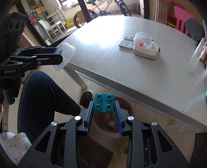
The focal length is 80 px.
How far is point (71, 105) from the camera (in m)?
0.382
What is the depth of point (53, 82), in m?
0.284
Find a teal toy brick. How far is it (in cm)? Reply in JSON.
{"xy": [104, 104], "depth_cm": 11.9}
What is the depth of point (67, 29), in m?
1.960
